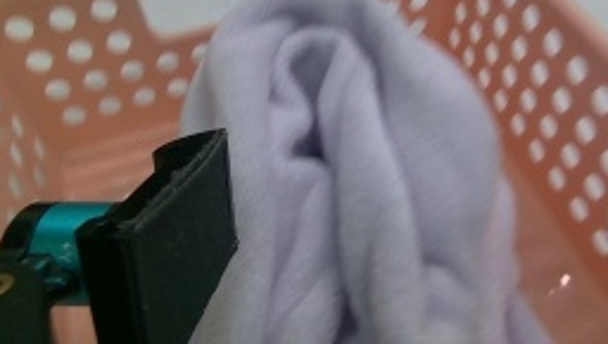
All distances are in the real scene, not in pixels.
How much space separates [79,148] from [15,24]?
0.063m

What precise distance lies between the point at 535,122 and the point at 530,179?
0.027 m

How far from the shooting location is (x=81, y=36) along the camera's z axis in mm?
221

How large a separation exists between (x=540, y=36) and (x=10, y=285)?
0.192 metres

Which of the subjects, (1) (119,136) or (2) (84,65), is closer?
(2) (84,65)

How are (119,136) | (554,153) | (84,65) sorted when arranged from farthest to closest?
(119,136) > (84,65) > (554,153)

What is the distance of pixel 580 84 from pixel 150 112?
0.618 ft

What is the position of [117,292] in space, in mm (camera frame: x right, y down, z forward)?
(-23, 15, 69)

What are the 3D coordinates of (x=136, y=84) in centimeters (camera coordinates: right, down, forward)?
(-7.4, -4.0, 24.1)

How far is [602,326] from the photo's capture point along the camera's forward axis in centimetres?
18.7

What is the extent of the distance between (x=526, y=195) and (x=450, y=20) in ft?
0.308

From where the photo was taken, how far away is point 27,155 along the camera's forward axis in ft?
0.772

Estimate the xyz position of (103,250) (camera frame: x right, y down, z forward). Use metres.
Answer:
(-0.024, 0.009, 0.068)

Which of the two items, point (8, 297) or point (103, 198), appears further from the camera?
point (103, 198)

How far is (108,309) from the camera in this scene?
2.77 inches

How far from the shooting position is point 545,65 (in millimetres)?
195

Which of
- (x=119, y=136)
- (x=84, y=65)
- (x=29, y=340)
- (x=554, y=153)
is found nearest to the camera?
(x=29, y=340)

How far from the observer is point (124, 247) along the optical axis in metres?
0.067

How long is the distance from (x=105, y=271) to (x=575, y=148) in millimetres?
180

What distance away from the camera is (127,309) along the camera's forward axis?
0.229 ft

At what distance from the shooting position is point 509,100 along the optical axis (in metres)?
0.221

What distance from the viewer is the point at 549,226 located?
0.692 ft

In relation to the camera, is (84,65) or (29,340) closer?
(29,340)
